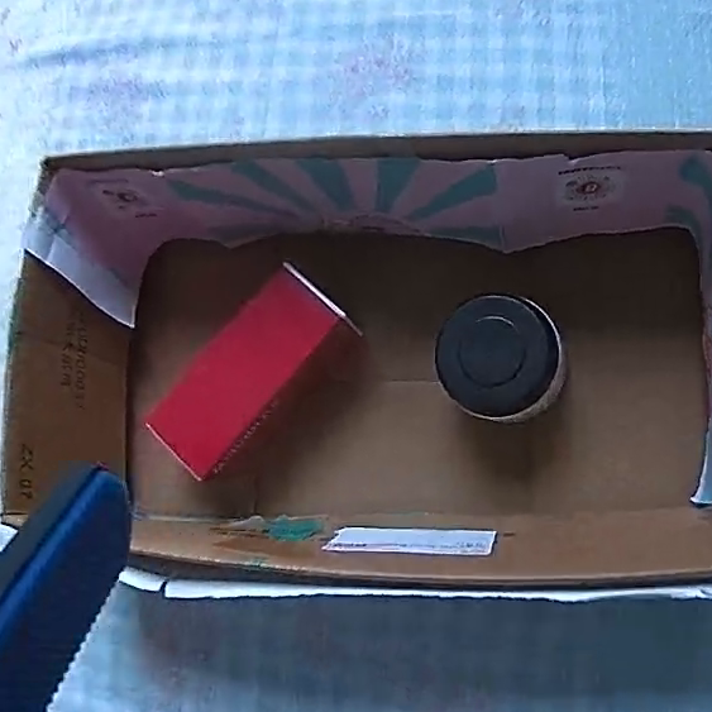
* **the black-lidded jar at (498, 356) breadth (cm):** 5.5
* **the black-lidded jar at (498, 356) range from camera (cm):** 32.7
